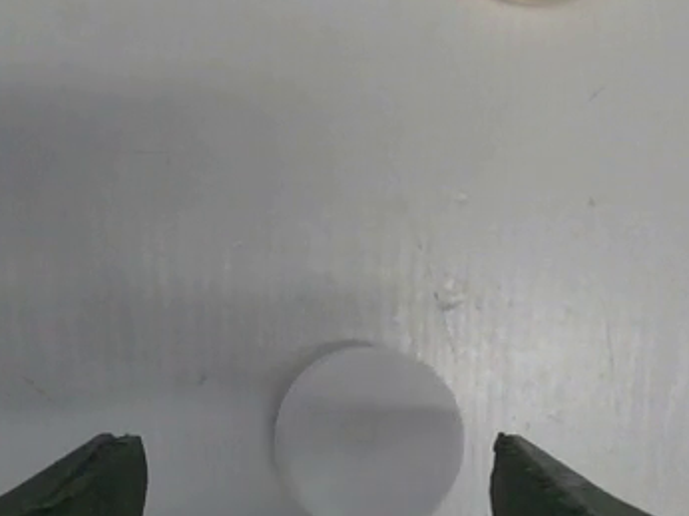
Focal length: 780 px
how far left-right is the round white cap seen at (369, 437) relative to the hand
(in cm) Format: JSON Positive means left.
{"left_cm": -1.2}
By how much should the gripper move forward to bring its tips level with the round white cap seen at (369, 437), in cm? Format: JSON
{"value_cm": 1.7}
